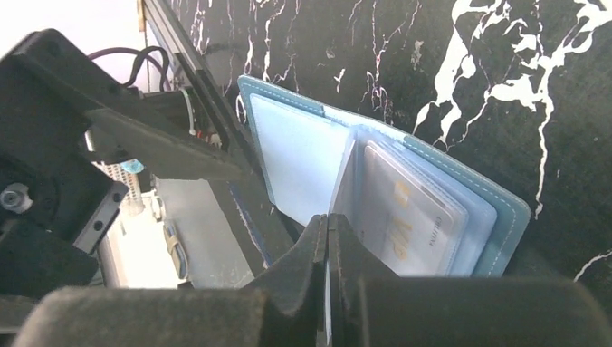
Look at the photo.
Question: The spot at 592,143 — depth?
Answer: Roughly 118 mm.

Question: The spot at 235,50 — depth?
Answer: Roughly 367 mm.

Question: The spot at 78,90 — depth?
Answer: Roughly 205 mm.

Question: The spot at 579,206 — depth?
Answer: Roughly 126 mm.

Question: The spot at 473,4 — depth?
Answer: Roughly 146 mm.

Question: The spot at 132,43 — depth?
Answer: Roughly 732 mm.

